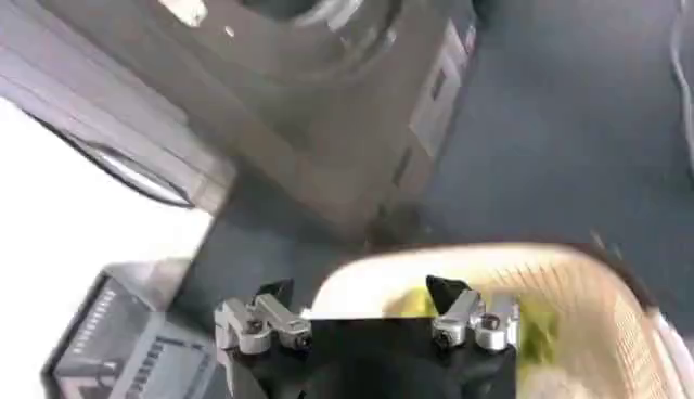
Looking at this photo, what's the depth of point (693, 277) (millimeters)? Tell me briefly.
Point (693, 277) appears at a camera distance of 340 mm.

